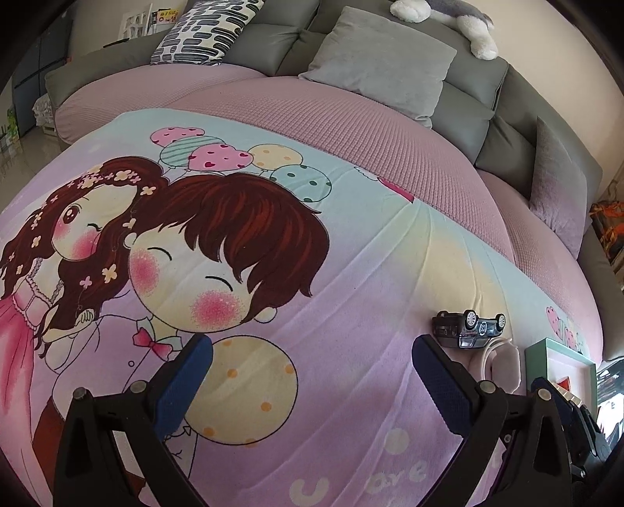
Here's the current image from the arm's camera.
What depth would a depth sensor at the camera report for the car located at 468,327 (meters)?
0.137 metres
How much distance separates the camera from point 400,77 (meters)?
0.475 metres
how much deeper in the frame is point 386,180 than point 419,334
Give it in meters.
0.138 metres
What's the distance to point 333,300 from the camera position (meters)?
0.153 metres
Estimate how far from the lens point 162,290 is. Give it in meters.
0.127 metres
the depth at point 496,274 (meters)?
0.229 metres
